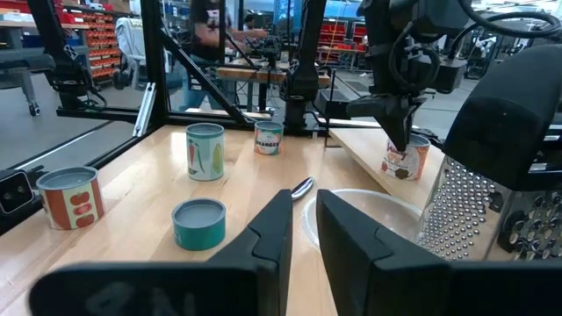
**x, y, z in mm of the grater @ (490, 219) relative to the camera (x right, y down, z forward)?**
(127, 38, 170)

